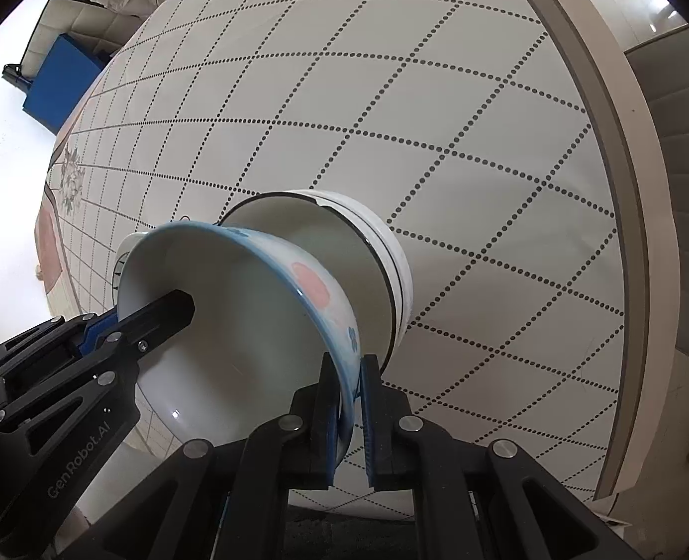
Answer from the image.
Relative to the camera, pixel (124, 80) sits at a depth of 10.1 in.
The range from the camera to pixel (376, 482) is 2.5 in.
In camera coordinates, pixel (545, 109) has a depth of 5.3 in.
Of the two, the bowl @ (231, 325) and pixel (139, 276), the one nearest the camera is pixel (139, 276).
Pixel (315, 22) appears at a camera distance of 6.6 in.
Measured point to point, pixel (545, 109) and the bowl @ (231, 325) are 9.0 in apart.
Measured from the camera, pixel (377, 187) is 7.5 in away.
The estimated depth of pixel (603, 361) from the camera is 6.1 in.
